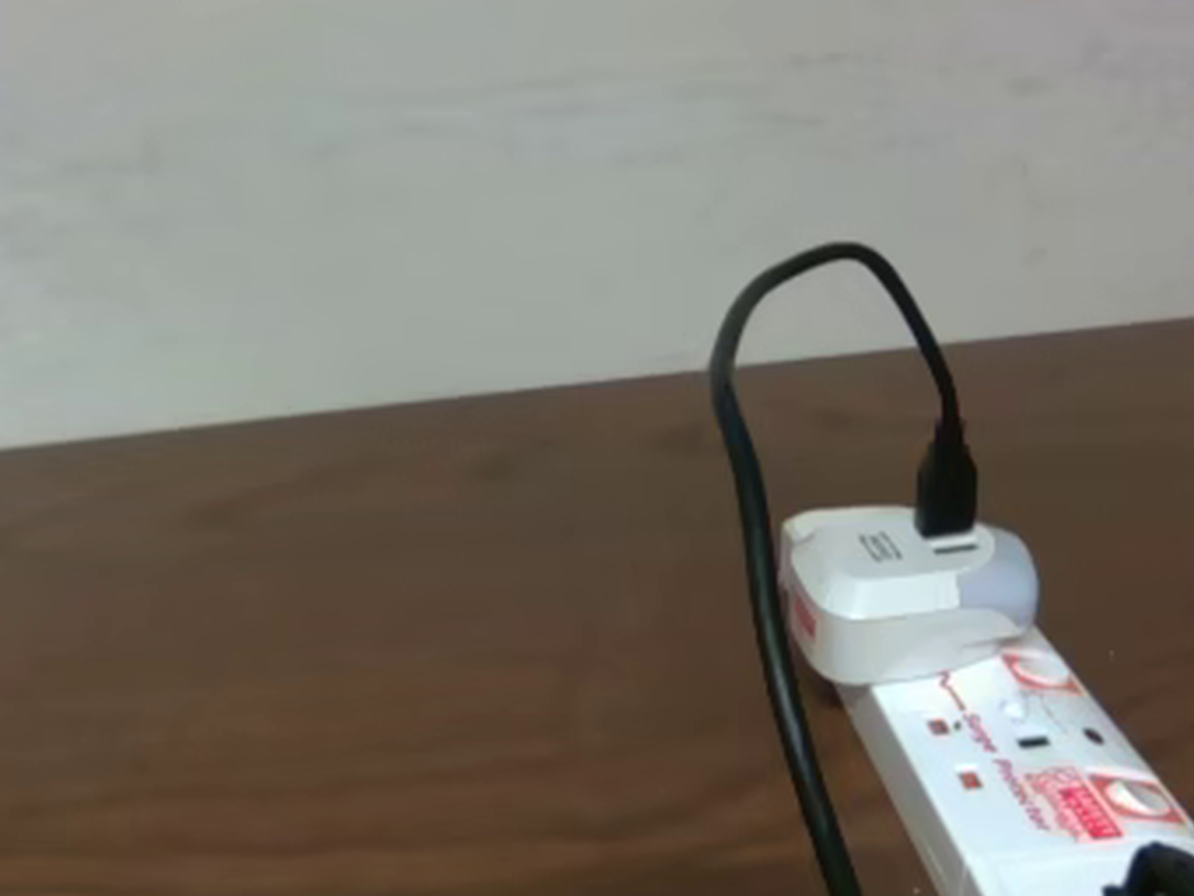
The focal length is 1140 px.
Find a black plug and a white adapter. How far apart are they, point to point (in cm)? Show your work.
Black plug: pixel (947, 467), depth ~ 33.1 cm
White adapter: pixel (908, 603), depth ~ 32.8 cm
Offset in the image plane ~ 4.2 cm
Depth offset = 33.1 - 32.8 = 0.3 cm
Total distance = sqrt(offset in the image plane**2 + depth offset**2) = sqrt(4.2**2 + 0.3**2) = 4.2 cm
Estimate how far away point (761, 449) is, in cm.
53.4
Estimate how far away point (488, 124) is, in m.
0.547
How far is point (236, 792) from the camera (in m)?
0.366
